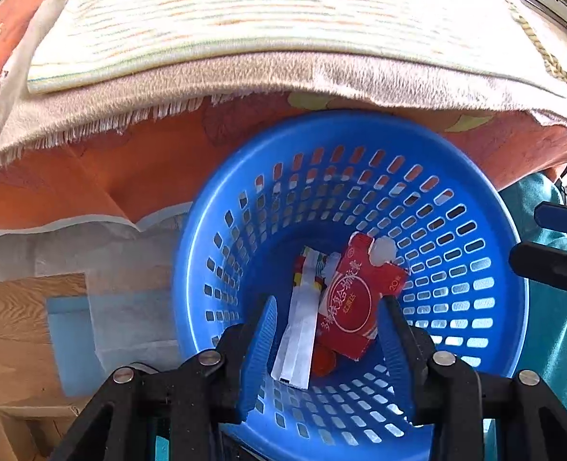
### How far is point (250,363) from where the picture was taken?
3.1 in.

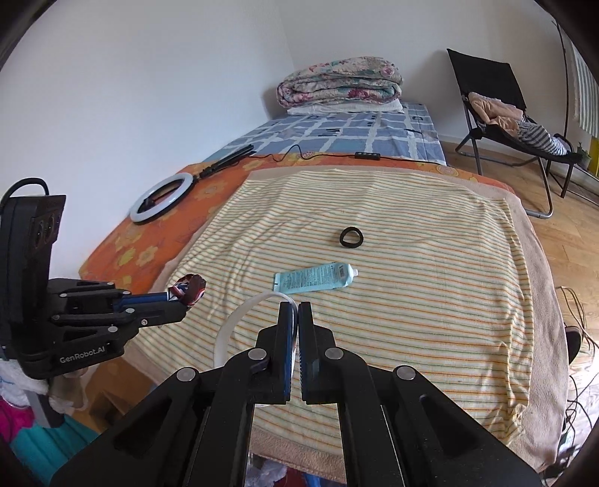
### How far is point (121,199) from where the picture was taken?
25.7 in.

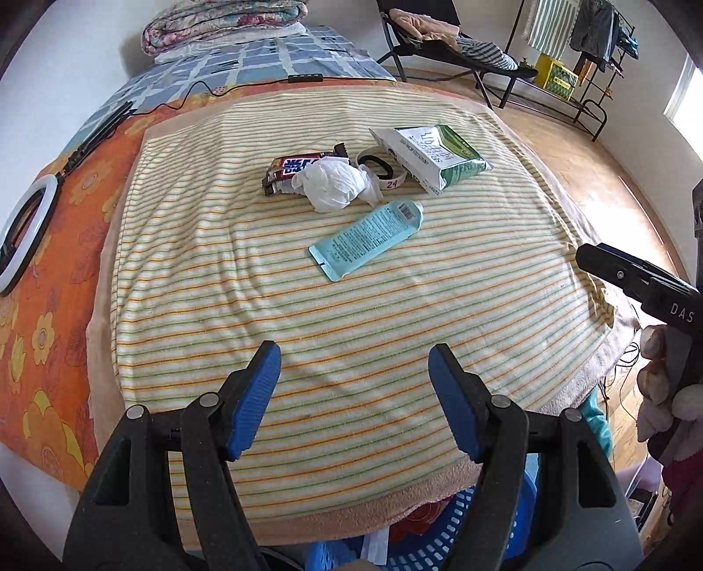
### How far is point (210,388) from where the picture was taken?
6.0 in.

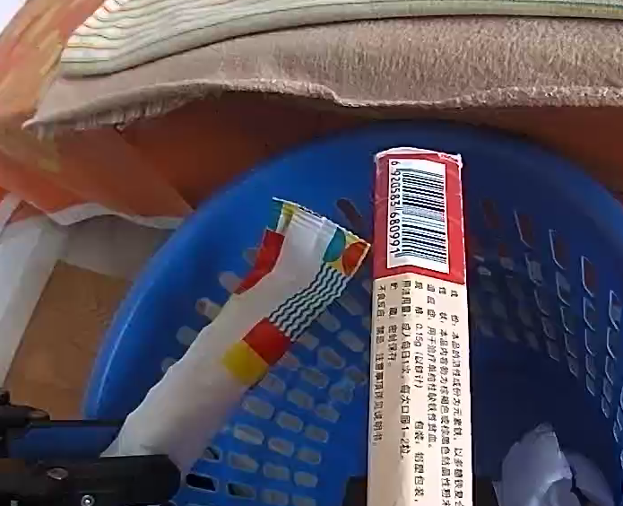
### How far is point (74,74) from where the picture was taken?
11.1 in.

